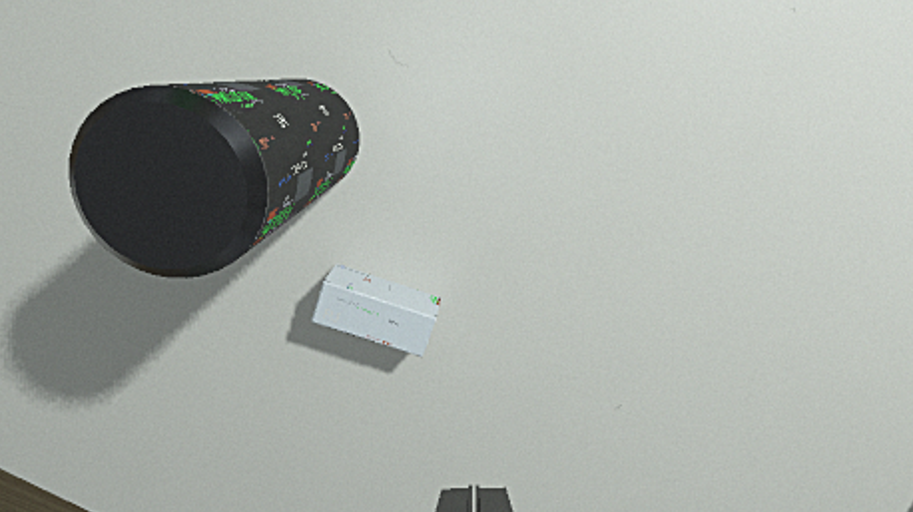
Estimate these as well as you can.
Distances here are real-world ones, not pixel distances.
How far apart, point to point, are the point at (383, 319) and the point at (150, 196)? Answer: 0.140 metres
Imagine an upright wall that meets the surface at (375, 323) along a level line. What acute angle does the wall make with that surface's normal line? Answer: 0°
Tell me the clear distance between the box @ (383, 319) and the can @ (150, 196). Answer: 0.038 metres
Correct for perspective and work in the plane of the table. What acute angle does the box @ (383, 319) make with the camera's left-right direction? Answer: 19°
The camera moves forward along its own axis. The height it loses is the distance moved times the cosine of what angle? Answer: 17°
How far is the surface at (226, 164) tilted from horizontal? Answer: 0°
